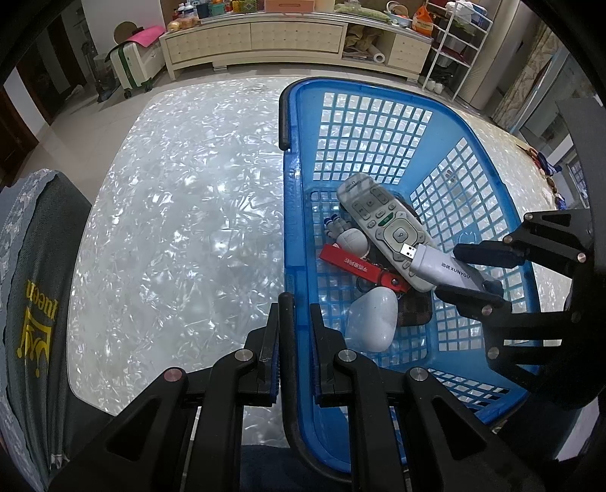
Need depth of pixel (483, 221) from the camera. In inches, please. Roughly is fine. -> ~6 inches
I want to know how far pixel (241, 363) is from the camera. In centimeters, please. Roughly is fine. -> ~7 centimeters
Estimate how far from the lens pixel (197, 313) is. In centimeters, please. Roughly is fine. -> ~22 centimeters
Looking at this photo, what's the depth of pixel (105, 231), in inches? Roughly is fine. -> ~10 inches
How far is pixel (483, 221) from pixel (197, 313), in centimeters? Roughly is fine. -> ~29 centimeters
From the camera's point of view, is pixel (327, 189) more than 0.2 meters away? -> yes
